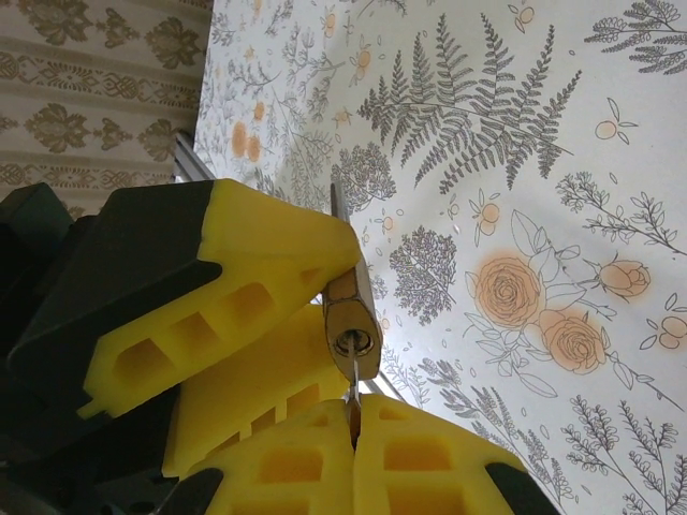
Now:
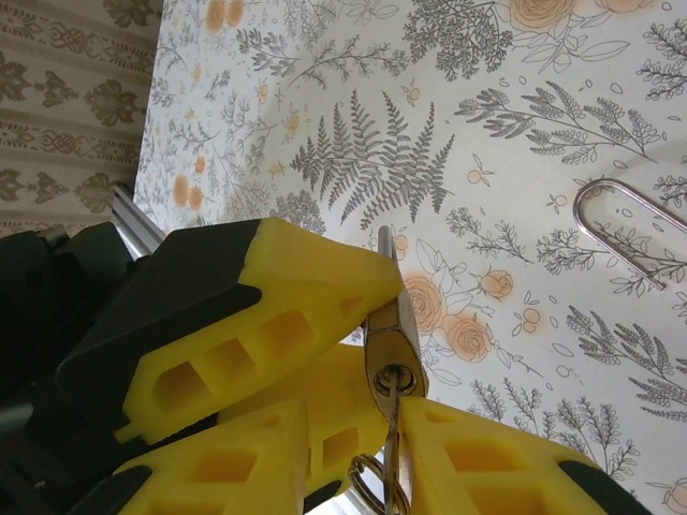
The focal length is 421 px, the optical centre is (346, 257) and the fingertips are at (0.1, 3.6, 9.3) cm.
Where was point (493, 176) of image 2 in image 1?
[636, 130]
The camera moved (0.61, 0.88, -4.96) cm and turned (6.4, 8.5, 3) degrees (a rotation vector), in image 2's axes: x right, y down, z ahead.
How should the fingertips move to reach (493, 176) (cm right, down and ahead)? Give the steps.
In image 1: (636, 130)
Lens distortion: small
Corrected for the turn = (636, 130) rotated by (-6.4, -8.5, -3) degrees = (541, 176)
Shift in x = 541 − 493 = 48 px
Pixels from centre = 541 − 346 = 195 px
Depth = (focal length × move right − pixels from centre × move ahead) ÷ shift = (421 × 0.61 − 195 × (-4.96)) ÷ 48 = (256.81 − (-967.2)) ÷ 48 = 1224.01 ÷ 48 = 25.5 cm
Right of the camera = (x − centre x) × depth ÷ focal length = (493 − 346) × 25.5 ÷ 421 = 8.9 cm
Down from the camera = (y − centre y) × depth ÷ focal length = (176 − 257) × 25.5 ÷ 421 = -4.9 cm
From the fingertips = (right, down, depth) − fingertips = (8.9, -4.9, 25.5) − (0.1, 3.6, 9.3) = (8.8, -8.5, 16.2) cm
Is that point where the fingertips would close? no
